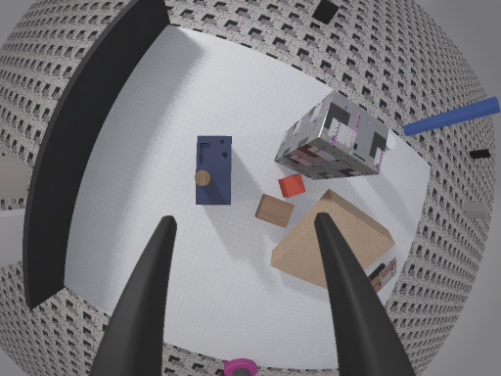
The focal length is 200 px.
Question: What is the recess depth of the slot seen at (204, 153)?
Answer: approx. 0.4 cm

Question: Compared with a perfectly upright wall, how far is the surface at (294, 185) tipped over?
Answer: approx. 90 degrees

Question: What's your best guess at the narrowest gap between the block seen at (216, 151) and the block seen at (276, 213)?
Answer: approx. 5.6 cm

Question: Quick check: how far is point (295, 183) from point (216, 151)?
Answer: approx. 15.7 cm

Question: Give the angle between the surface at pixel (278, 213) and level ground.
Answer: approx. 0 degrees

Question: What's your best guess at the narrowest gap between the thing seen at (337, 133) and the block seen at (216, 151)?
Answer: approx. 8.8 cm

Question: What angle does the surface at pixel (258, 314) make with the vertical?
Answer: approx. 90 degrees

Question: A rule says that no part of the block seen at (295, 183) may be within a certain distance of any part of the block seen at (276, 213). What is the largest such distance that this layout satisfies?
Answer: approx. 0.9 cm

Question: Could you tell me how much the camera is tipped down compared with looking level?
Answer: approx. 82 degrees

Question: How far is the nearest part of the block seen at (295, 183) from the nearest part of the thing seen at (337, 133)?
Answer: approx. 0.8 cm

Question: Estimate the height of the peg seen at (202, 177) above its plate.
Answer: approx. 5.2 cm

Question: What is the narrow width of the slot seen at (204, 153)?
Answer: approx. 1.6 cm

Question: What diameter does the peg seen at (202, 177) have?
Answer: approx. 2.1 cm

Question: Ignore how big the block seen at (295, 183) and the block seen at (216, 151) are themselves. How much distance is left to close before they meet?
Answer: approx. 9.7 cm

